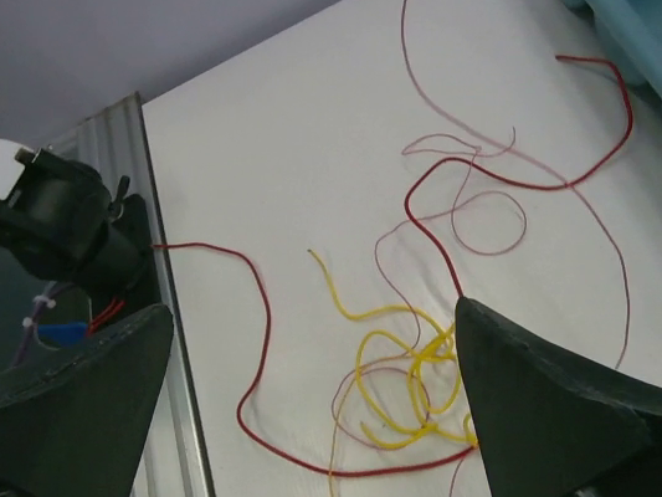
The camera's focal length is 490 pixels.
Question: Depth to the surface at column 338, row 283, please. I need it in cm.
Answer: Roughly 41.5 cm.

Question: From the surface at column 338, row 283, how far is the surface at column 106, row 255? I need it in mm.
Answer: Approximately 203 mm.

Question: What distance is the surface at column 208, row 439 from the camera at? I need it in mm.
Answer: It's 379 mm away.

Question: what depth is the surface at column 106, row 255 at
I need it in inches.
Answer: The surface at column 106, row 255 sits about 16.7 in away.

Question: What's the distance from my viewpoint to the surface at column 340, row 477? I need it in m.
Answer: 0.337 m, roughly.

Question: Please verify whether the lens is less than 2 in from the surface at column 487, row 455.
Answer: no

